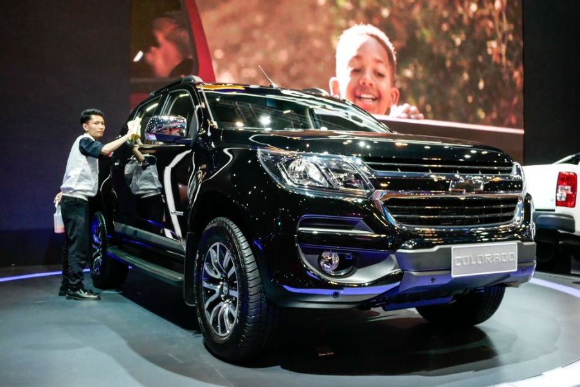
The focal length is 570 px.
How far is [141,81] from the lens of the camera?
20.5ft

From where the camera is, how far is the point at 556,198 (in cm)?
523

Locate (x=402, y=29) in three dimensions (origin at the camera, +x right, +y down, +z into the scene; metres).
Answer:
(1.59, -2.31, 7.96)

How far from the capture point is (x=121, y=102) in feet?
20.3

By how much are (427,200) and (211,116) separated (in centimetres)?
137

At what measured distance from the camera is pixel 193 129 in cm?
341

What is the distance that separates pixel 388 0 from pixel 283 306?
250 inches

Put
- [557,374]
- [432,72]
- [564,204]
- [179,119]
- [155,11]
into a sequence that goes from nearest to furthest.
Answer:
[557,374] → [179,119] → [564,204] → [155,11] → [432,72]

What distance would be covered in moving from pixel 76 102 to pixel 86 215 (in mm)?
2043

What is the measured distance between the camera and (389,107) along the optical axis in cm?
778

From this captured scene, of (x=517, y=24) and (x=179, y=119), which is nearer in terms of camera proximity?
(x=179, y=119)

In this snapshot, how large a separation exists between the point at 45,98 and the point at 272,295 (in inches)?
173

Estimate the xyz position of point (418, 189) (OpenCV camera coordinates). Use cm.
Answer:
(59, -2, 257)

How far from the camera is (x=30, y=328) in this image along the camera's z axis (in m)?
3.54

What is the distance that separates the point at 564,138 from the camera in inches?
379

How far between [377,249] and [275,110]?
1492mm

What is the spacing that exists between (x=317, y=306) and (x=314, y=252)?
0.25m

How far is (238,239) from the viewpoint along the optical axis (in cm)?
267

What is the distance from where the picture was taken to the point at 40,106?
582cm

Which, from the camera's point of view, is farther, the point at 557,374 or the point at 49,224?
the point at 49,224

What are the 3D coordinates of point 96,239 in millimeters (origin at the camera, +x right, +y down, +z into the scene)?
(-1688, 402, 4941)

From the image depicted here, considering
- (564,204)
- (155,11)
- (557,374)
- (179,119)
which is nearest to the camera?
(557,374)
